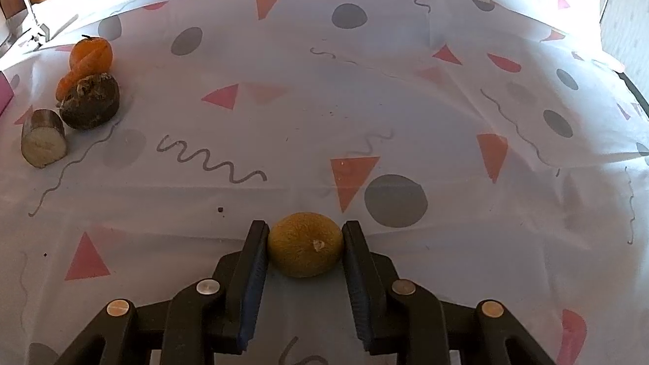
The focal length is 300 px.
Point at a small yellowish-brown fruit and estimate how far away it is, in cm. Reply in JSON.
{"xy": [306, 251], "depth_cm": 10.3}
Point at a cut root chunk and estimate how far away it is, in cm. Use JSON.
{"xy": [43, 140], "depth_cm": 13.2}
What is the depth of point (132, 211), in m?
0.127
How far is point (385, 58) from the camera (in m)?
0.211
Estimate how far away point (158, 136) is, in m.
0.161
